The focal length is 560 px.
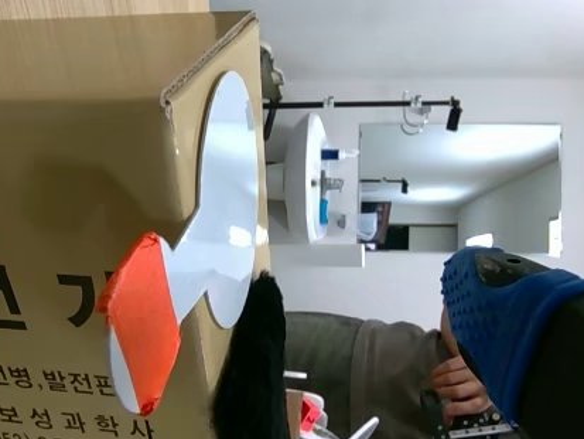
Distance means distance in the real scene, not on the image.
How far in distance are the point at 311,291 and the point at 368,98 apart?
0.900m

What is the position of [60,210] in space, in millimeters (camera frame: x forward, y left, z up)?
(116, 50, 2)

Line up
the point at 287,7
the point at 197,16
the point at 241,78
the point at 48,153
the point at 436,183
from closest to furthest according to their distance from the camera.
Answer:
the point at 48,153 < the point at 241,78 < the point at 197,16 < the point at 287,7 < the point at 436,183

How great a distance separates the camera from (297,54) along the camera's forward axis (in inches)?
89.89

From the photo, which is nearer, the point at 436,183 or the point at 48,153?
the point at 48,153

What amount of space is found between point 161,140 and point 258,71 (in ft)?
0.297

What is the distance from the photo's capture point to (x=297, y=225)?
2.255 m

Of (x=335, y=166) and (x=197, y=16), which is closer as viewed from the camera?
(x=197, y=16)

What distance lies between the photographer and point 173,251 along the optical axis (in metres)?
0.106

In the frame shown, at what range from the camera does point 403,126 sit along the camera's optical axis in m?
2.503

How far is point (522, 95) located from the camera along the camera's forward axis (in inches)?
95.47

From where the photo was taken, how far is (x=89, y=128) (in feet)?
0.350

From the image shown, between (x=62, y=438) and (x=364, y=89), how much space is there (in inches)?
97.68

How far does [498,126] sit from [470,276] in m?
2.502

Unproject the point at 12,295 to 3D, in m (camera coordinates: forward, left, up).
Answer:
(0.131, 0.068, -0.018)

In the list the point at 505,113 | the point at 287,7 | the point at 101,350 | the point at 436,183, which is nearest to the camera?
the point at 101,350

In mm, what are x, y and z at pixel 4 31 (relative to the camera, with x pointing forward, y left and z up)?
(171, 90, 59)

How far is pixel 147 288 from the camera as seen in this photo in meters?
0.093

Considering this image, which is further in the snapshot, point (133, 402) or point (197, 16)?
point (197, 16)

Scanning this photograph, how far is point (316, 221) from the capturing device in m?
2.360

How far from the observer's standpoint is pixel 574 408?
3.20 inches

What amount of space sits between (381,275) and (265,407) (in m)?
2.336

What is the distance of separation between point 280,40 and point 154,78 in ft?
7.050
